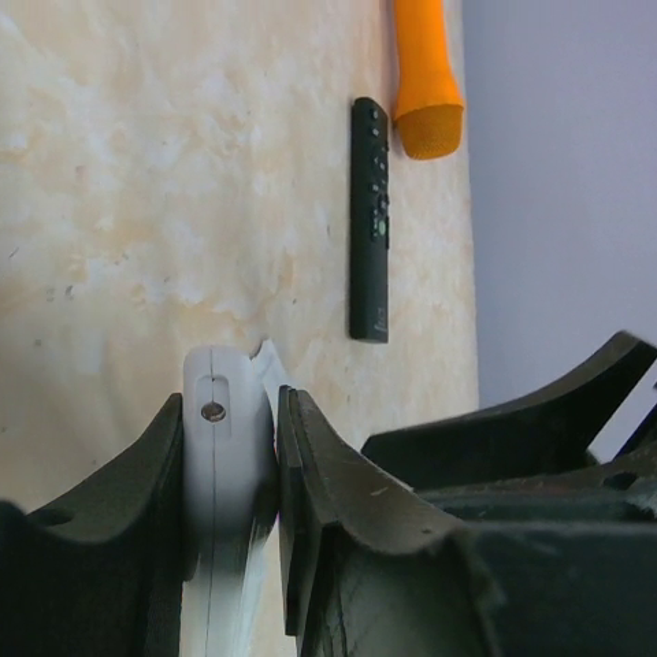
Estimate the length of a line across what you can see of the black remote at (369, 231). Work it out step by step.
Real span ~ 15.1 cm
Edges: (368, 341), (371, 99)
Span in pixels = sqrt((371 - 368)**2 + (341 - 99)**2) = 242 px
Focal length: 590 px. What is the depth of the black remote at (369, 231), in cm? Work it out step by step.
Depth = focal length * real span / span in pixels = 590 * 15.1 / 242 = 36.8 cm
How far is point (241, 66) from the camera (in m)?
0.267
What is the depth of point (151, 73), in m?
0.215
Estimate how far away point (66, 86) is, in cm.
18.3
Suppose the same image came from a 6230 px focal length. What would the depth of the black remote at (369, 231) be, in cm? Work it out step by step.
Depth = focal length * real span / span in pixels = 6230 * 15.1 / 242 = 388.7 cm
